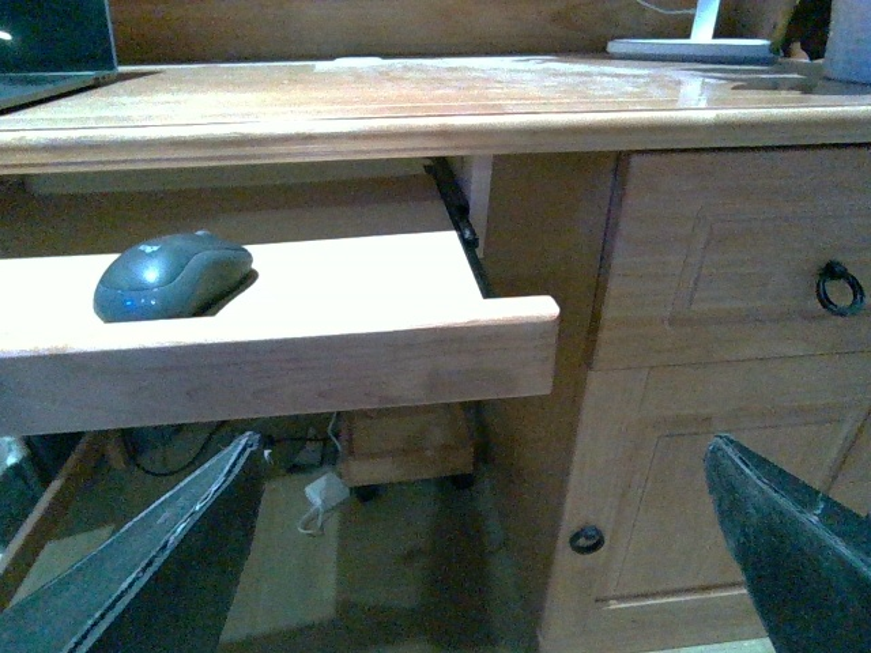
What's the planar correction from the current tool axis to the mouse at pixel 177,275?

Move 14 cm to the left and 4 cm down.

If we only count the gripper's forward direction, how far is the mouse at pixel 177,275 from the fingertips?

About 18 cm along the axis.

